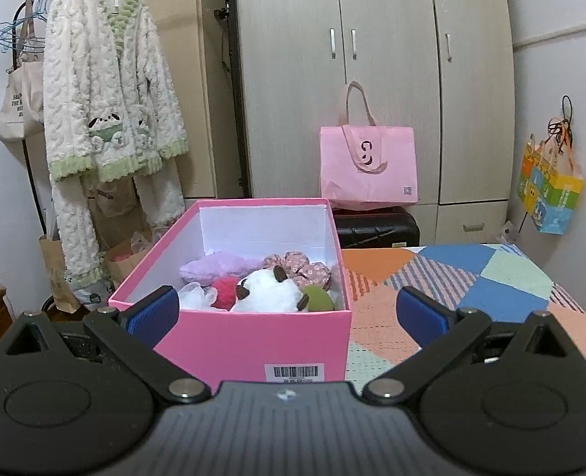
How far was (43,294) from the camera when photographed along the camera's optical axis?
1234 mm

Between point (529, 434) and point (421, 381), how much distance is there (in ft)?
0.090

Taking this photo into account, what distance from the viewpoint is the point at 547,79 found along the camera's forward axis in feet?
2.729

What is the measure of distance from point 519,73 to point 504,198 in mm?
520

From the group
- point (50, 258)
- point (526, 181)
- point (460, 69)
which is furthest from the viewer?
point (50, 258)

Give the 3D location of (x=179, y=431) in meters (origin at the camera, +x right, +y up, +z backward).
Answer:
(-0.019, -0.033, -0.049)

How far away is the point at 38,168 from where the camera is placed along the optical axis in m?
1.144

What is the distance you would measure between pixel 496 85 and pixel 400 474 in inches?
54.30

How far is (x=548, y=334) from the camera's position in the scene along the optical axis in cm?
7.6

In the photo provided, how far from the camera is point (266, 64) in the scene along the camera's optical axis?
1033 millimetres

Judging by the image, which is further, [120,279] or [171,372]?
[120,279]

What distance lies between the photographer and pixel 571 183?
724 mm

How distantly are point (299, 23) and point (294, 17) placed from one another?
0.082 feet

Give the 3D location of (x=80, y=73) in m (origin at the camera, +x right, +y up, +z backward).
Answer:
(-0.576, 0.436, -0.710)

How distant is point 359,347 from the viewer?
364 mm

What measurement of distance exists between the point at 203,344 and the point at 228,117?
1259 mm

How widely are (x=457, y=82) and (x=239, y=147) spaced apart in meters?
0.917

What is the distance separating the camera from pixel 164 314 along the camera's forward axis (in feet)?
0.402

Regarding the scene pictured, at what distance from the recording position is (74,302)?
1213mm

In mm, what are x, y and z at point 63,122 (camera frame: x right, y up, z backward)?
(-594, 287, -697)

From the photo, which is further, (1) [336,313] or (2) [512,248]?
(2) [512,248]

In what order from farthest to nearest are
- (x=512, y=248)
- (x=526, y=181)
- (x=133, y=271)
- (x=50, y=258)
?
1. (x=50, y=258)
2. (x=526, y=181)
3. (x=512, y=248)
4. (x=133, y=271)

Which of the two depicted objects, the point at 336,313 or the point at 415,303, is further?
the point at 336,313
